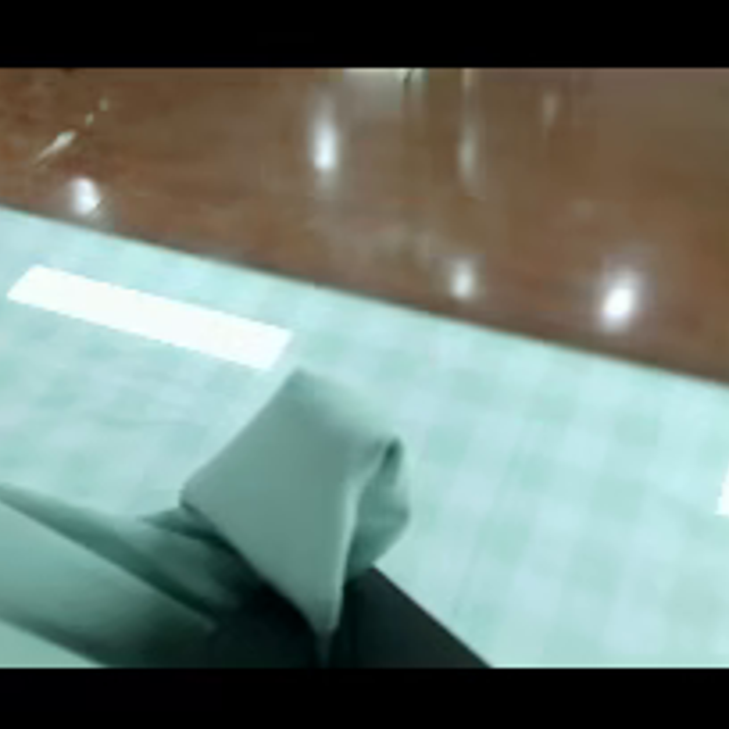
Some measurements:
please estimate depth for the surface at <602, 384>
It's about 778 mm away.

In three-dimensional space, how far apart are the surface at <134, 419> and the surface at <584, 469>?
My estimate is 408 mm.

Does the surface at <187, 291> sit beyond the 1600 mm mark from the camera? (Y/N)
N

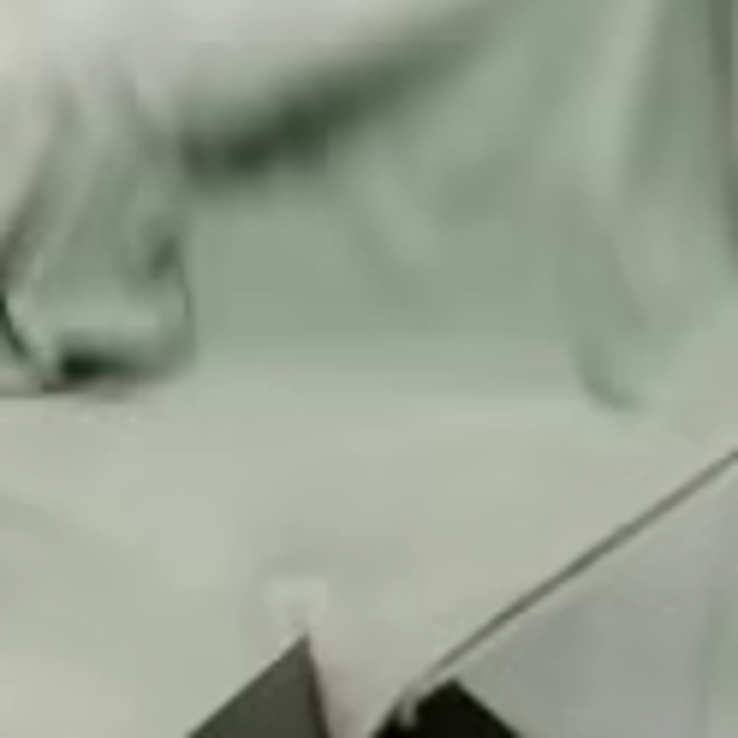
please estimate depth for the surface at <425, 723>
It's about 157 mm away.

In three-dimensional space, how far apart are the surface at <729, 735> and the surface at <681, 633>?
My estimate is 33 mm.

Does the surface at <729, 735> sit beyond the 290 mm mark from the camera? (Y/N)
Y

